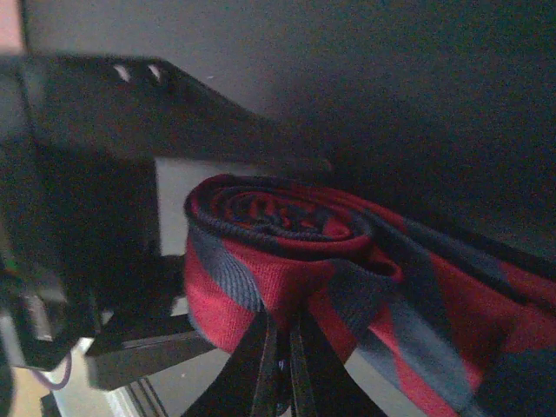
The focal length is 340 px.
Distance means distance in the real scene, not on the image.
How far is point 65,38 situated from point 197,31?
0.199m

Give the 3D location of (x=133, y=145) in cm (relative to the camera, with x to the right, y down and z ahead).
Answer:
(-3.9, -1.8, 9.2)

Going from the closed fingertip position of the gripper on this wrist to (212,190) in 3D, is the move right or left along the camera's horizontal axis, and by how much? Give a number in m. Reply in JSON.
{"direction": "left", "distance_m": 0.024}

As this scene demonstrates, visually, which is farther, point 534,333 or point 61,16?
point 61,16

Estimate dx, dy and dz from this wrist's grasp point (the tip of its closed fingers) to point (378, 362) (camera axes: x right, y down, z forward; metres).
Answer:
(0.031, 0.017, 0.014)

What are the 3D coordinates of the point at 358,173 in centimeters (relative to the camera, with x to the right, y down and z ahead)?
(3.0, -1.3, 12.1)

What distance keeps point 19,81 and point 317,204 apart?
0.089 metres

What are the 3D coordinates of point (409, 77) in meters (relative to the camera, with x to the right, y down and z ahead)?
(0.042, -0.041, 0.103)

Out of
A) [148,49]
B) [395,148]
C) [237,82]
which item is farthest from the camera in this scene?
[148,49]

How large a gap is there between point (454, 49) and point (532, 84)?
0.072 ft

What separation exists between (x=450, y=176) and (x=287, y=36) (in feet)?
0.264

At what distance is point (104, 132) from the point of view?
0.292 ft

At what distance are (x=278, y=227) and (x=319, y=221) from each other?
0.015 metres

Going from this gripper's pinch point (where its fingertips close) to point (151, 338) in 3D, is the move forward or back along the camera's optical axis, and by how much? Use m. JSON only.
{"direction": "forward", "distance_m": 0.026}

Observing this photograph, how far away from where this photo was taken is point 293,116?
136mm

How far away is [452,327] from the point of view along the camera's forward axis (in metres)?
0.095

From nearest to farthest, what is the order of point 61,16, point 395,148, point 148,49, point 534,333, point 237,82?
point 534,333
point 395,148
point 237,82
point 148,49
point 61,16

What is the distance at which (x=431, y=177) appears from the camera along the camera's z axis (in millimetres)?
104

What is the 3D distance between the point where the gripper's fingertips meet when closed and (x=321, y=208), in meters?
0.040

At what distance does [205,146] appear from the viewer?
9.9 cm

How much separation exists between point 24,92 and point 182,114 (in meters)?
0.038

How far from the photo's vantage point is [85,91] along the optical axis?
0.085m

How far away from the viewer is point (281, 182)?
0.123 metres

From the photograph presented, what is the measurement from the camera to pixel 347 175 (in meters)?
0.124

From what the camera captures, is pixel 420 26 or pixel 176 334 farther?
pixel 176 334

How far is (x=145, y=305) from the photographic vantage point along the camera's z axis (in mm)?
136

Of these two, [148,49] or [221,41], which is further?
[148,49]
